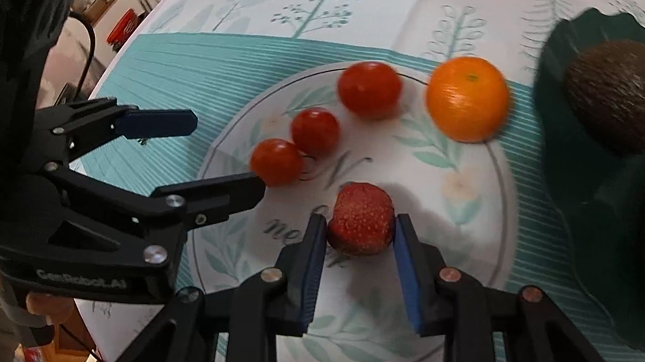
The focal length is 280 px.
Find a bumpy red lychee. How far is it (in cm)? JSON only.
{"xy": [361, 218], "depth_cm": 11.0}
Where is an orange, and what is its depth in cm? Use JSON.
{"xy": [468, 99], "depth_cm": 12.1}
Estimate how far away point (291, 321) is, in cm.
6.4
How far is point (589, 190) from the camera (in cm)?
10.4
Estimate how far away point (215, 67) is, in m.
0.23
